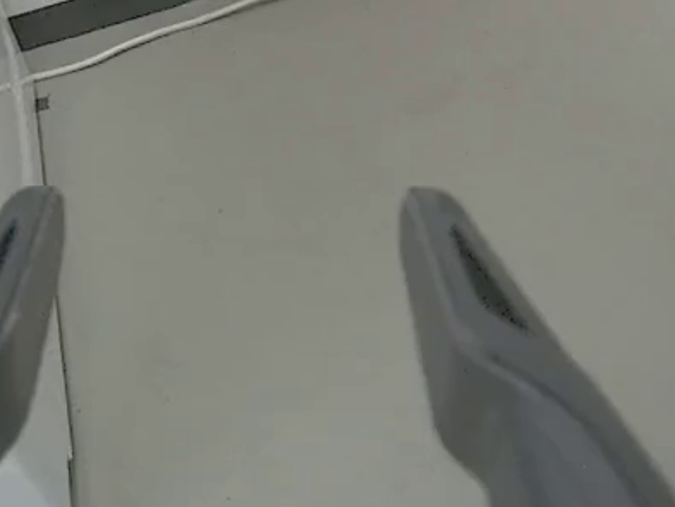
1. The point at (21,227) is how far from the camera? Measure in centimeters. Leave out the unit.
9.7
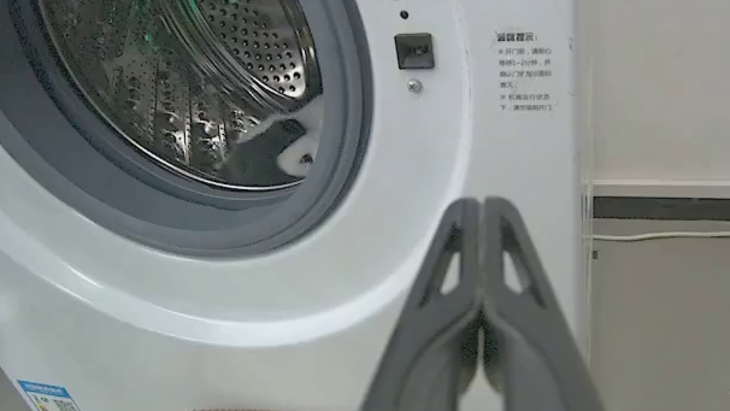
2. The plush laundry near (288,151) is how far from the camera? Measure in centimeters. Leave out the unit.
59.8
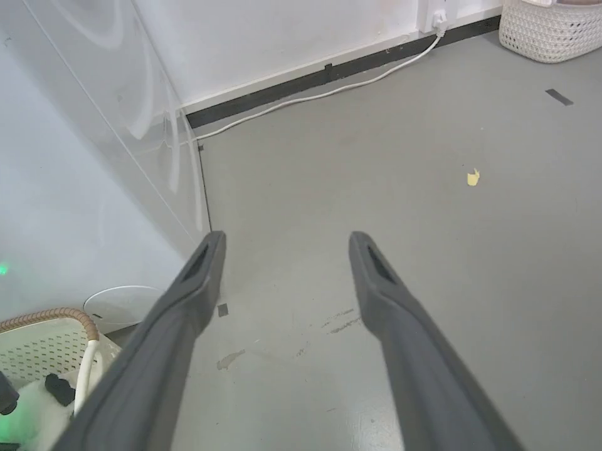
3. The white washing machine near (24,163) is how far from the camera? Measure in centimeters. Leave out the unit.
22.3
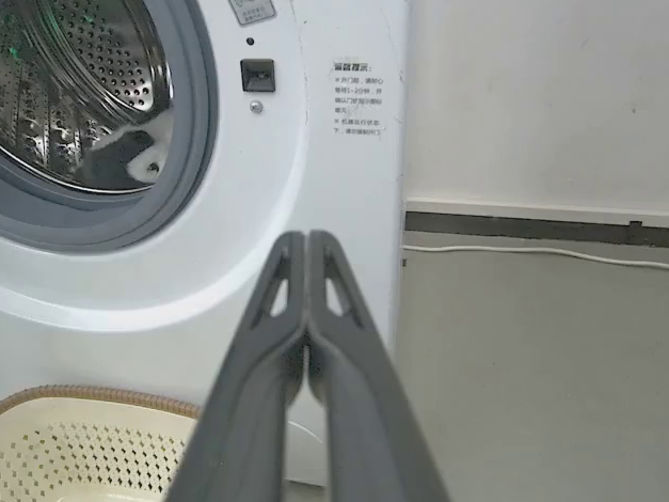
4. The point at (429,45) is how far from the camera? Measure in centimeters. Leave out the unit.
80.9
